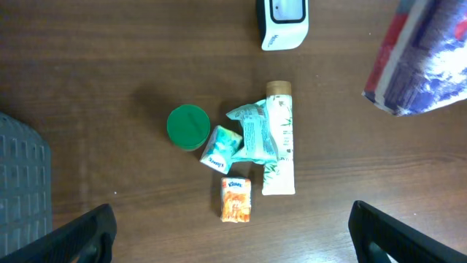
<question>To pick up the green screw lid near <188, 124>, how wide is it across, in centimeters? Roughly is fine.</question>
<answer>It's about 6 centimeters across.</answer>
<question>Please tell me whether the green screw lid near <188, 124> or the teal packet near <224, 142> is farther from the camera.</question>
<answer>The teal packet sits farther back.</answer>
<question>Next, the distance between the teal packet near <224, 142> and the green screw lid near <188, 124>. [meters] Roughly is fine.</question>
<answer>It comes to 0.08 meters.</answer>
